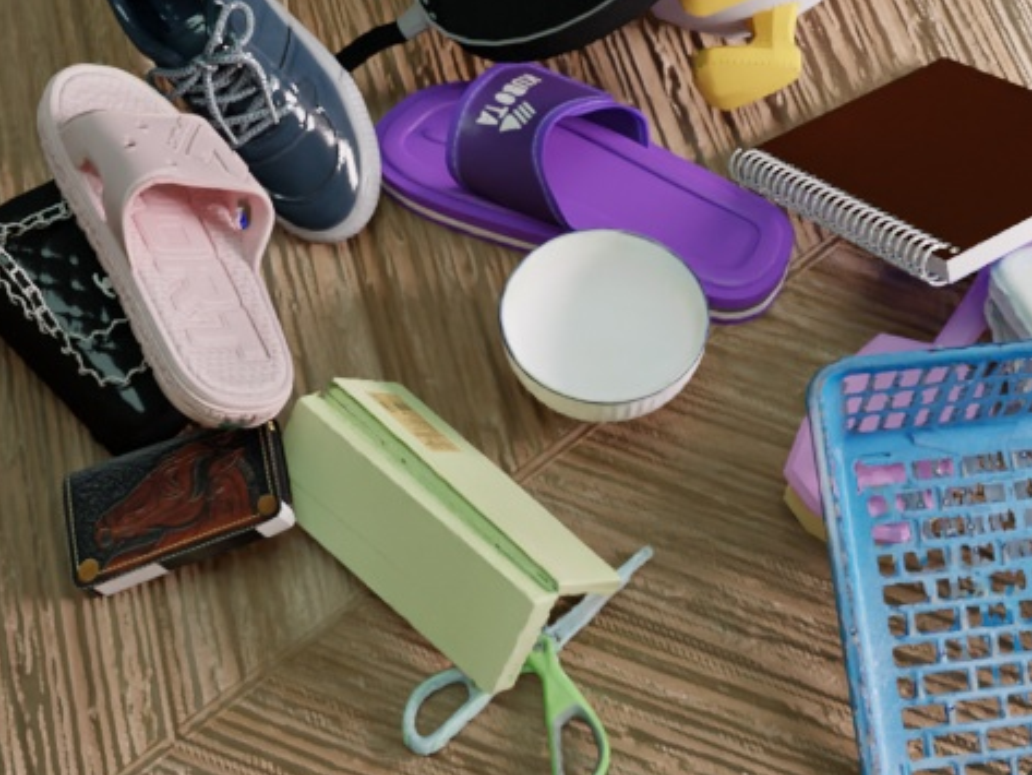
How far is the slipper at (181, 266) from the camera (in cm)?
107.0
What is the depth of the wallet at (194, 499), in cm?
107.2
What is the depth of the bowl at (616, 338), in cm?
113.6
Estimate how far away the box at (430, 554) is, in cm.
107.4
